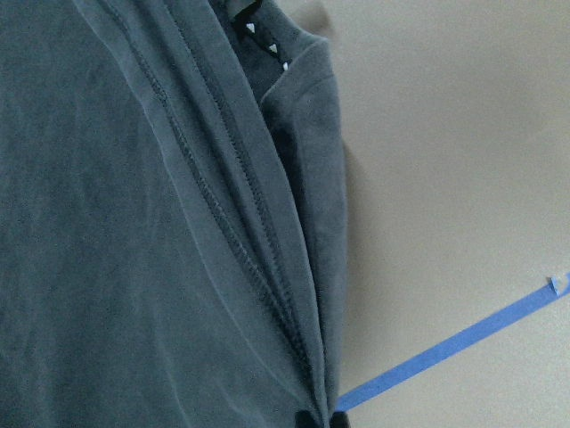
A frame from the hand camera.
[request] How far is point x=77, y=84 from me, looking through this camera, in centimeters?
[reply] The camera is 25.3 centimeters from point x=77, y=84.
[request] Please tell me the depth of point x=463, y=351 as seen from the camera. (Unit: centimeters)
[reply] 24.5 centimeters.
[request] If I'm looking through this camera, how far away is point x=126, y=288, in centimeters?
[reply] 25.7 centimeters from the camera.
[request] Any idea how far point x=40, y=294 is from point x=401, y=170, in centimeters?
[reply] Approximately 23.6 centimeters.
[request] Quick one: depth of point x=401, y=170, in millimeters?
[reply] Somewhere near 243 millimeters.
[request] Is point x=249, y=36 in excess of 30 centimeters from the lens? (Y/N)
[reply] N
